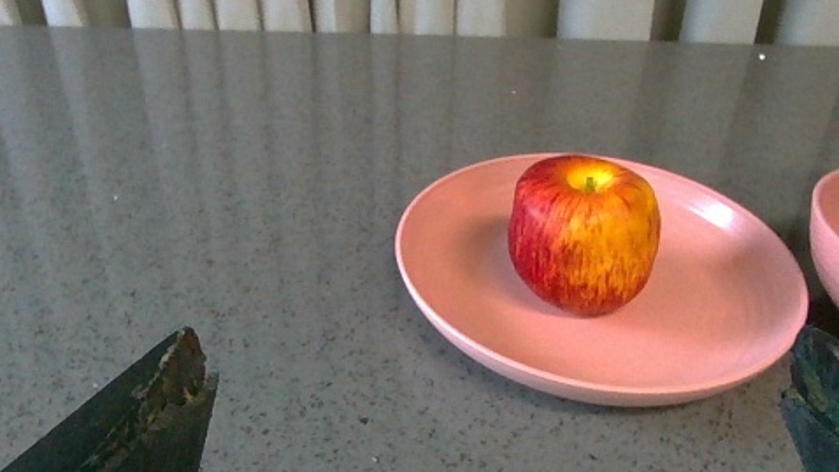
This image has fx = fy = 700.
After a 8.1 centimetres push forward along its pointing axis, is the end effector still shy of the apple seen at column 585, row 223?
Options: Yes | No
Yes
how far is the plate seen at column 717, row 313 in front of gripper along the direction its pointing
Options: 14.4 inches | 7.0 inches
7.0 inches
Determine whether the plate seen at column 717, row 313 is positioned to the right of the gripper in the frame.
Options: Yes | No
Yes
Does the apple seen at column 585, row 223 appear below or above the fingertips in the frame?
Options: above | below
above
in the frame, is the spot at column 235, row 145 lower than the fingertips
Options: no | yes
no
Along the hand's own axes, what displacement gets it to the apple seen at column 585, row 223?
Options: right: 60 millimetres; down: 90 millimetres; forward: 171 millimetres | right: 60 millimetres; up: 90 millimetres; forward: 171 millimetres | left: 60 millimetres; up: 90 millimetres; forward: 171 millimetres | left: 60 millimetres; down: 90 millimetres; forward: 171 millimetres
right: 60 millimetres; down: 90 millimetres; forward: 171 millimetres
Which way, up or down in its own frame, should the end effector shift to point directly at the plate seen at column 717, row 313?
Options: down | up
down
